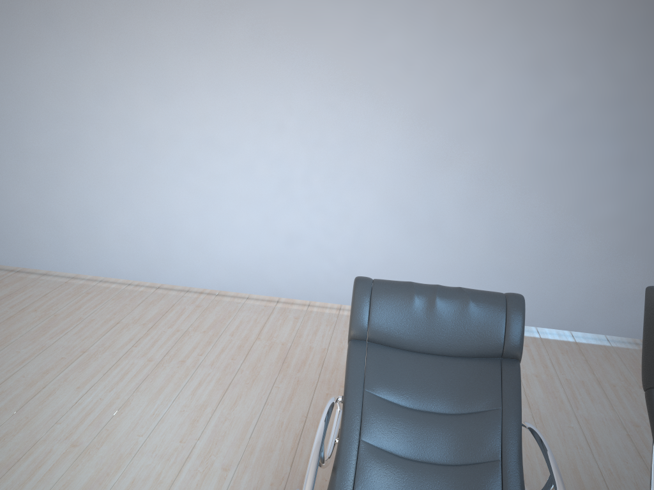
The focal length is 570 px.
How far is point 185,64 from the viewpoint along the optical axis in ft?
13.2

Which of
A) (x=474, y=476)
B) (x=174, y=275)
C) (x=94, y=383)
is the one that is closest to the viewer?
(x=474, y=476)

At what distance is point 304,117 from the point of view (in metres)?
4.02

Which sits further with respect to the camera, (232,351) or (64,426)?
(232,351)

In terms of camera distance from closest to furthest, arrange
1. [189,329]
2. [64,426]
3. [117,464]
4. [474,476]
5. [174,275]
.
[474,476] < [117,464] < [64,426] < [189,329] < [174,275]

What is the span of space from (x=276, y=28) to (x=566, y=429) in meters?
3.09

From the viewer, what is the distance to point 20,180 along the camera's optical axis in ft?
14.8

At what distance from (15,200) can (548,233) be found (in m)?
4.14

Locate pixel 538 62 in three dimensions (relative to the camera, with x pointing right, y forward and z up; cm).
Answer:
(138, 368, 119)

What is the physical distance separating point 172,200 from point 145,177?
269mm

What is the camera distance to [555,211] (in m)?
3.96

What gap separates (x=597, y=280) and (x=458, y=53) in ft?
6.19

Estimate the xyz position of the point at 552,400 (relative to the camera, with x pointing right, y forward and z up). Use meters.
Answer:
(1.35, 3.39, -0.93)

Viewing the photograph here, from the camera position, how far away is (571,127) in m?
3.77

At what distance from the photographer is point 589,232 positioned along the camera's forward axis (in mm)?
3966

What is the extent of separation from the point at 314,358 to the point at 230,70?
6.84 feet

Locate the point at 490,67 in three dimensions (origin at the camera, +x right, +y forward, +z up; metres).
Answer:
(1.08, 3.73, 1.17)

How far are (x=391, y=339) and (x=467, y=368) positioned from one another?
0.33m

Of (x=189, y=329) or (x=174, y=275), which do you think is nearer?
(x=189, y=329)

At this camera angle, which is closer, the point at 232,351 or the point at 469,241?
the point at 232,351

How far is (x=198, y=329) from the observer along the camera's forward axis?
3.98 m

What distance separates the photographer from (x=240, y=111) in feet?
13.4

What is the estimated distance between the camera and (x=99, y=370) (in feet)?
11.2
